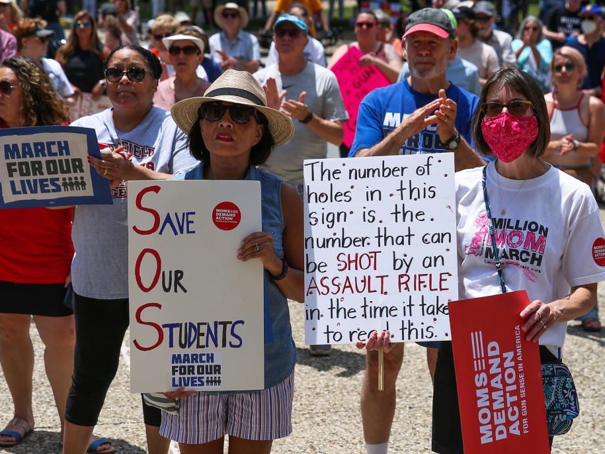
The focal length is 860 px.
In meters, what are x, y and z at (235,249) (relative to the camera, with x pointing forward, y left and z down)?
(2.86, 0.22, 0.07)

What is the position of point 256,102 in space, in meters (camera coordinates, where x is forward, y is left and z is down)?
(3.01, 0.16, -0.44)

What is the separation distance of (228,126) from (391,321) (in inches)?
35.1

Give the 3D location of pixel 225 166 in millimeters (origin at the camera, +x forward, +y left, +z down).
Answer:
(3069, 274, -216)

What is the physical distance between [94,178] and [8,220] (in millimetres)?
1011

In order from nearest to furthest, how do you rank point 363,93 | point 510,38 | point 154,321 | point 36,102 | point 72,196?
point 154,321 < point 72,196 < point 36,102 < point 363,93 < point 510,38

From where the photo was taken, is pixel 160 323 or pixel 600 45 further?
pixel 600 45

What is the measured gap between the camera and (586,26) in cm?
1039

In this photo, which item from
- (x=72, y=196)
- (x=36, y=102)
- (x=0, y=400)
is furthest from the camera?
(x=0, y=400)

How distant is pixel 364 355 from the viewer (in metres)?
5.78

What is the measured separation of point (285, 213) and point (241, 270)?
1.10 feet

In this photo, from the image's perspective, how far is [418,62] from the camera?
4.01 m

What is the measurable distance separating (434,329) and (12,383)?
2.48m

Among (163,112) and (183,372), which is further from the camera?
(163,112)

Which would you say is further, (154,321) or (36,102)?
(36,102)

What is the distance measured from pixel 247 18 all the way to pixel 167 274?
24.9 ft

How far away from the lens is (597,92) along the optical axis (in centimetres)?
1010

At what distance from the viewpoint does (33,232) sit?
4.22 m

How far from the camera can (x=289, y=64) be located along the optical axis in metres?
5.92

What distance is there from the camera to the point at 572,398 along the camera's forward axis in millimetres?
2909

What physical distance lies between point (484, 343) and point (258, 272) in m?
0.78

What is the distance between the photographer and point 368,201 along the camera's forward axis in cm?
303

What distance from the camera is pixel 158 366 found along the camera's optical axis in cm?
288
